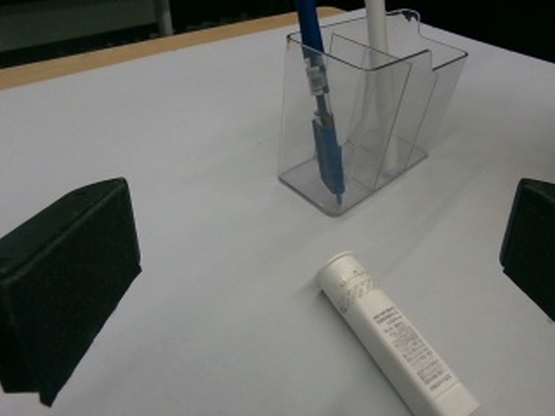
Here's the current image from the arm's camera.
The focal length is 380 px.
Give me the range from the camera to point <453, 127>. (Unit: centimetres)
Answer: Looks like 35.8cm.
Range to point <406, 382>? (Unit: centimetres)
Answer: It's about 15.8cm away.
Estimate the distance between the camera and point <245, 18>. (Unit: centimetres)
Answer: Estimated at 264.9cm.
